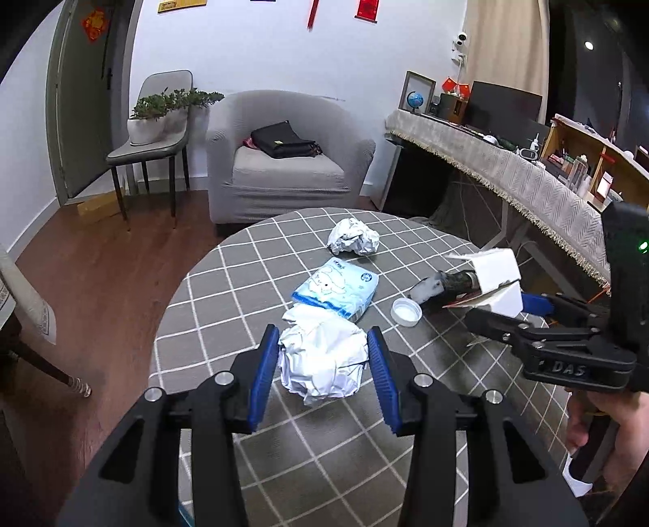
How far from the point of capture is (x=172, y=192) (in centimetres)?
102.8

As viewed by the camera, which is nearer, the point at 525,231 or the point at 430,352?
the point at 430,352

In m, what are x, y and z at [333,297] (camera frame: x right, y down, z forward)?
(0.010, 0.025, 0.216)

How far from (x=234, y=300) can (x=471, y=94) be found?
1.903 meters

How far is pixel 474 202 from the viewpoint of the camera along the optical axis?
1.339 meters

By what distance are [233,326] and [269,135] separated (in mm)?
1201

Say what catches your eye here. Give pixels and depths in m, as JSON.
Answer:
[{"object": "crumpled paper ball", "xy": [323, 361], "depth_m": 0.099}, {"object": "white bottle cap", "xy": [407, 310], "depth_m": 0.238}, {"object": "round table", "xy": [227, 308], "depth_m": 0.207}, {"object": "blue tissue pack", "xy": [337, 293], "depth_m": 0.220}]

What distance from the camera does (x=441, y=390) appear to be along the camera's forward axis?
6.7 centimetres

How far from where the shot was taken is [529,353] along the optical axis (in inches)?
3.83

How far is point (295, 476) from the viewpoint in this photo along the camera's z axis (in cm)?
11.4

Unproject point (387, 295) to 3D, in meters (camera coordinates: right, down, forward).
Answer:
(0.068, 0.029, 0.256)

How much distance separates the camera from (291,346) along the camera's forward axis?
0.101m

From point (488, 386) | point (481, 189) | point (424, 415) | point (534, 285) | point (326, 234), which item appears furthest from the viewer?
point (481, 189)

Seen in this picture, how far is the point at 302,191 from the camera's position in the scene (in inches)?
39.99

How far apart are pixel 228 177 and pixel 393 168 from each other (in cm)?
99.7

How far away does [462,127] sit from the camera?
1.106m

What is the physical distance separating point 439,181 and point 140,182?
206.6cm

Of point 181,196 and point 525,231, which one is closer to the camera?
point 525,231
